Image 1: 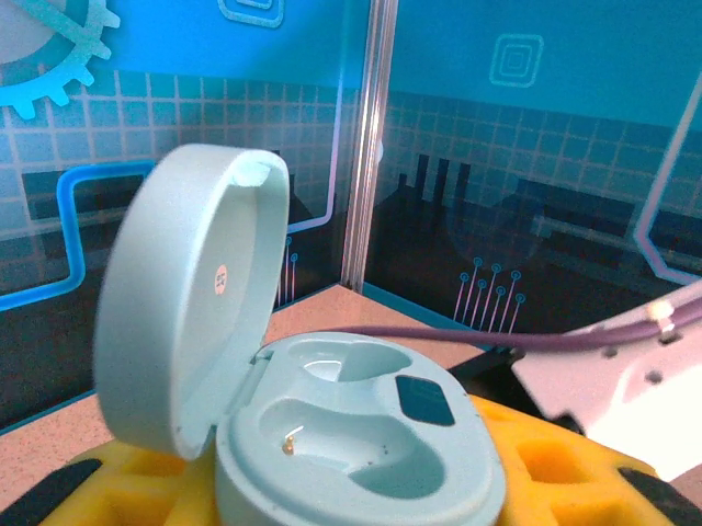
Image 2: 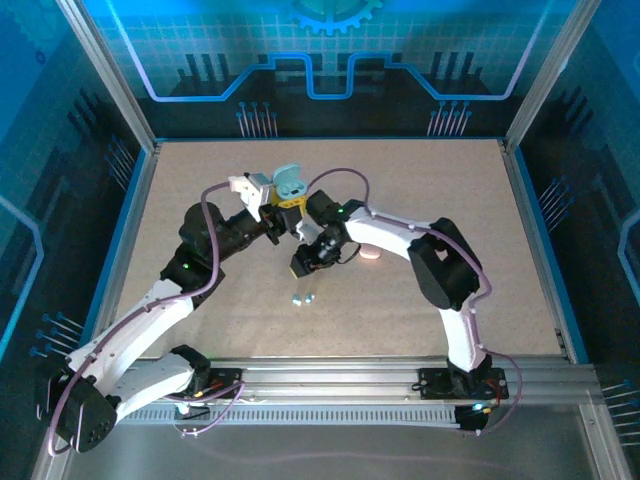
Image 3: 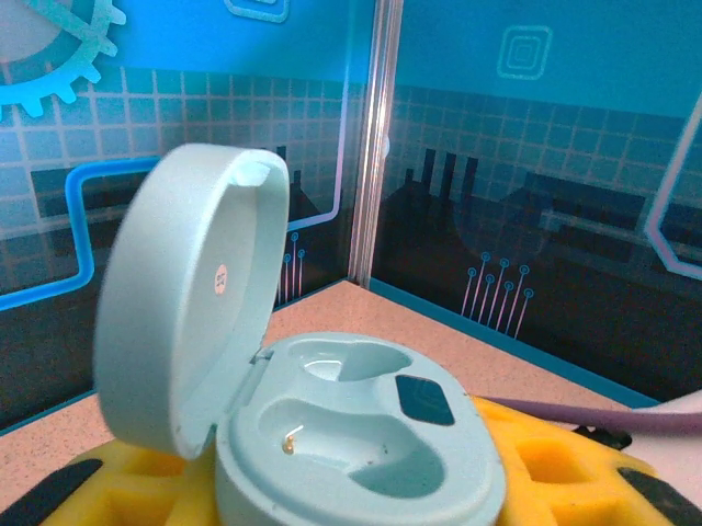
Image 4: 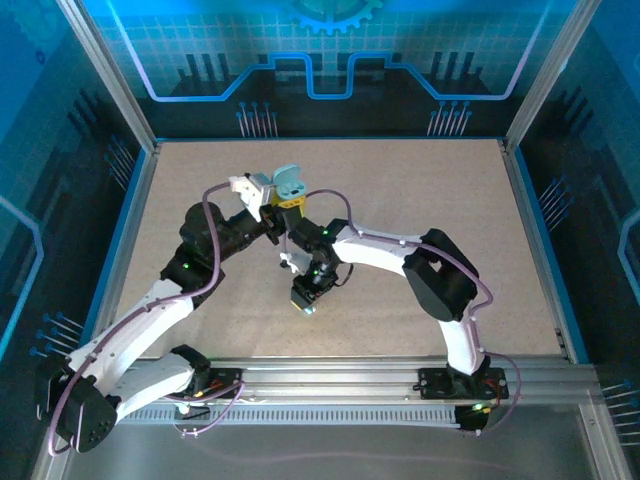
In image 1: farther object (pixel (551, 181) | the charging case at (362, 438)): pixel (551, 181)
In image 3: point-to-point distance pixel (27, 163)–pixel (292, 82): 388 millimetres
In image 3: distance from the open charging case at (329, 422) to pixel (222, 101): 620 millimetres
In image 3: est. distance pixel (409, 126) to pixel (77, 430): 709 millimetres
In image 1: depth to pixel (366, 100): 821 millimetres
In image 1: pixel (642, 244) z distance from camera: 622 millimetres
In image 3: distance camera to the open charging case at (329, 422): 64 millimetres
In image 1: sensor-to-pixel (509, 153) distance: 710 millimetres
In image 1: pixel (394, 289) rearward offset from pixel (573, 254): 252 millimetres
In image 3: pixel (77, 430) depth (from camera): 505 millimetres
